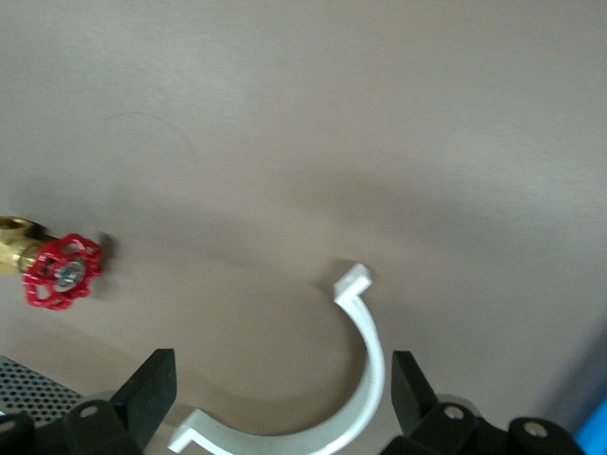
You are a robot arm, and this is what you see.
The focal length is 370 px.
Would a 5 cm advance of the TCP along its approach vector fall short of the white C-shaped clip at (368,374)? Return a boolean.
true
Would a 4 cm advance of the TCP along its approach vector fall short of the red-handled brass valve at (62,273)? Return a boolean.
true
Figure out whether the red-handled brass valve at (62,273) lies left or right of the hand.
left
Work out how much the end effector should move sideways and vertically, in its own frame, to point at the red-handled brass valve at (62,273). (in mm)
left by 142 mm, then up by 31 mm
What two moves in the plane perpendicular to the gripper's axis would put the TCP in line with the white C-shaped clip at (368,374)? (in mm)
right by 55 mm, then down by 52 mm
